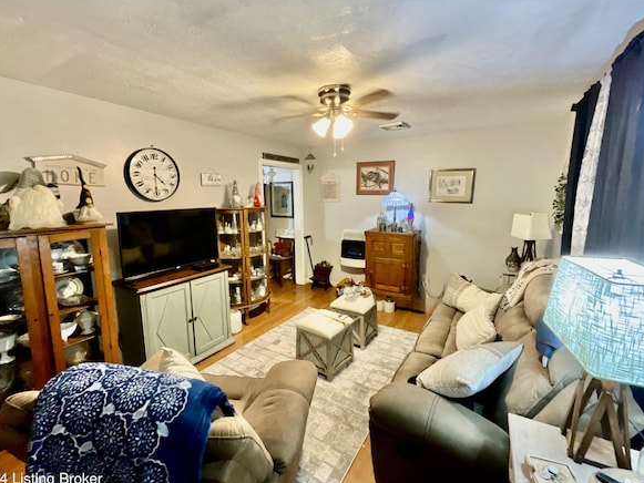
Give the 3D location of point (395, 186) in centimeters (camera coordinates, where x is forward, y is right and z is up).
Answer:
(426, 107, 81)

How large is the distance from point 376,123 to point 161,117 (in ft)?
7.32

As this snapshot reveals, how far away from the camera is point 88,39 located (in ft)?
4.70

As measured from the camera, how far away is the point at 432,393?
1.44 meters

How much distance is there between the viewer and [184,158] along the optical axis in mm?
3056

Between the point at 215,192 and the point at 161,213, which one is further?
the point at 215,192

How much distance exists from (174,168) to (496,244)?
389 centimetres

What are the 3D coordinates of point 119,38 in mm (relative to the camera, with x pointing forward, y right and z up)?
(1422, -1018, 1021)

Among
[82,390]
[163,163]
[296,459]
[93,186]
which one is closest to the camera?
[82,390]

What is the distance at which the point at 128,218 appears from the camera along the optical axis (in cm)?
241

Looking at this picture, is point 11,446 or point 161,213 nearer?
point 11,446

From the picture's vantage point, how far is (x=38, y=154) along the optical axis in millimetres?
2062

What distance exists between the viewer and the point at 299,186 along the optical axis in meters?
4.87

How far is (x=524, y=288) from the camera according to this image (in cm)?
231

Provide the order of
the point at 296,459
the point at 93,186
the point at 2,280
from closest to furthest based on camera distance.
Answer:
the point at 296,459 → the point at 2,280 → the point at 93,186

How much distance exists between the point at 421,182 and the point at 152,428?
3.99 metres

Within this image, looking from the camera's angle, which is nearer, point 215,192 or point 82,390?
point 82,390

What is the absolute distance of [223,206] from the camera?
3583 mm

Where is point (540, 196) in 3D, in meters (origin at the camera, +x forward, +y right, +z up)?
(3.41, 2.53, 0.52)

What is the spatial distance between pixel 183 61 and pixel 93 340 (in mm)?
2138

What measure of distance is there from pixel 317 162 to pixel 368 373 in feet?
11.3

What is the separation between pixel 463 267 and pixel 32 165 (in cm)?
451

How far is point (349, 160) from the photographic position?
15.0 ft
